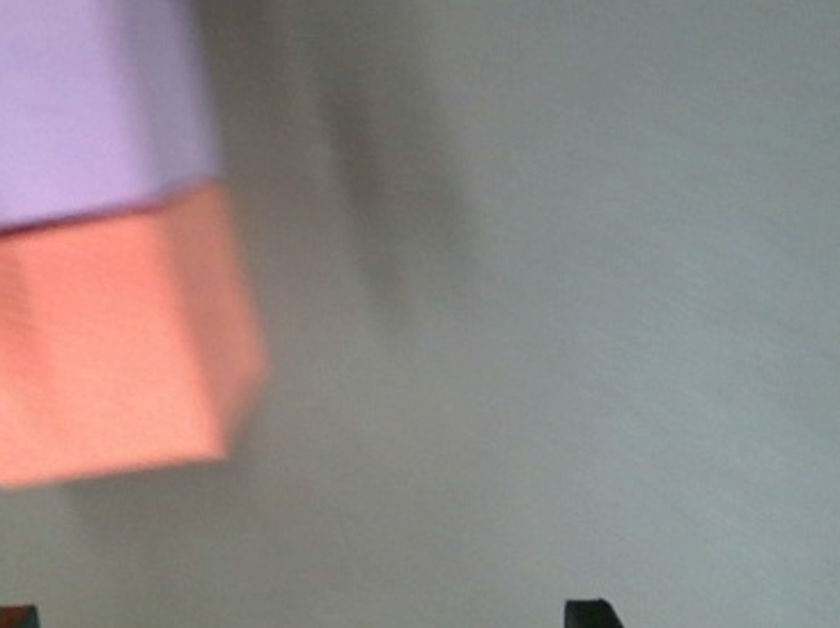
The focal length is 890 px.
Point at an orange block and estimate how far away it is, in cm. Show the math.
Pixel: (97, 340)
Endpoints: (65, 222), (124, 468)
Span in pixels = √((124 - 65)² + (468 - 222)²) = 253 px
True span ≈ 6.1 cm
Distance = focal length · true span / span in pixels = 890 · 6.1 / 253 = 21.5 cm
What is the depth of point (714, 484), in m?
0.264
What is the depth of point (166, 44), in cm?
22.7
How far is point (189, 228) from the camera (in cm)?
22.4
